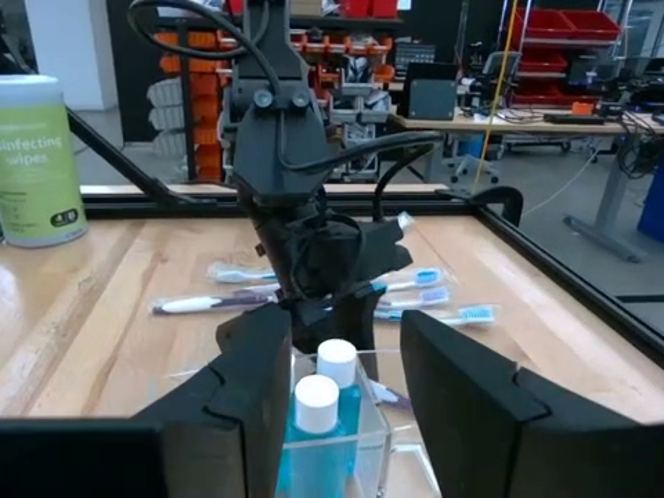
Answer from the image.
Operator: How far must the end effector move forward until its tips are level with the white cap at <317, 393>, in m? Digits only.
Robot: 0.093
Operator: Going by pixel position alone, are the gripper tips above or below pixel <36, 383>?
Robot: Above
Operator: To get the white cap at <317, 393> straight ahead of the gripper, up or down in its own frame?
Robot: down
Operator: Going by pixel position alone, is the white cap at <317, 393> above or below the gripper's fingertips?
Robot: Below
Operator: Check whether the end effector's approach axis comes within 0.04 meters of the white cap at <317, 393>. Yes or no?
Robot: No
